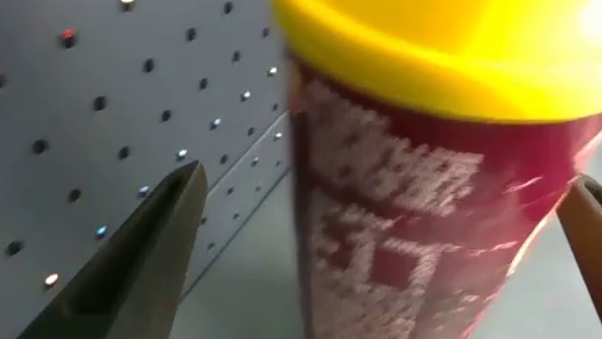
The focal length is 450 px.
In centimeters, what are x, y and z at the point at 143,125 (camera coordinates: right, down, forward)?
(-6.0, -1.6, 18.0)

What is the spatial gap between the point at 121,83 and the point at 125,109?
1.0cm

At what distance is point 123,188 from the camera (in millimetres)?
182

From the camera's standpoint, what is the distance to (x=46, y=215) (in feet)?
0.513

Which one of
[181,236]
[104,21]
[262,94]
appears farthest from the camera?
[262,94]

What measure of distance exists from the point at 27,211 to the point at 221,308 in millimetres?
124

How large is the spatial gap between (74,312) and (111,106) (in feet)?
0.317

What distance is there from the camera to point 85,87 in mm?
153

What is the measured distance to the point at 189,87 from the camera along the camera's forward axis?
195 millimetres

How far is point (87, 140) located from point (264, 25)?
10.7 centimetres

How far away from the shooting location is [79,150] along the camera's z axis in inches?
6.23

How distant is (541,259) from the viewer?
0.847 feet

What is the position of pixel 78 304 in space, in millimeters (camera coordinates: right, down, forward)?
(-41, 25, 85)

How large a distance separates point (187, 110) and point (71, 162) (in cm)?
5.5

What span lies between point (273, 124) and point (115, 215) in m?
0.112

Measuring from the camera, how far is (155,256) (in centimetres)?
9.7

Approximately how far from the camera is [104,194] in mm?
174

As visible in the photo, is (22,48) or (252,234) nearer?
(22,48)

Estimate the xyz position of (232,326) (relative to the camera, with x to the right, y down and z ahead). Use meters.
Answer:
(-0.037, 0.085, 0.240)

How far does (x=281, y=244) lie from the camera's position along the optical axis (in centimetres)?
27.6

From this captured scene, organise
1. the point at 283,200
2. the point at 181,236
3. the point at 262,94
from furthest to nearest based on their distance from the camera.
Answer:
the point at 283,200, the point at 262,94, the point at 181,236

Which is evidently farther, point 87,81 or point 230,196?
point 230,196

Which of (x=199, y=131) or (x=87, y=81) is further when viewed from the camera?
(x=199, y=131)
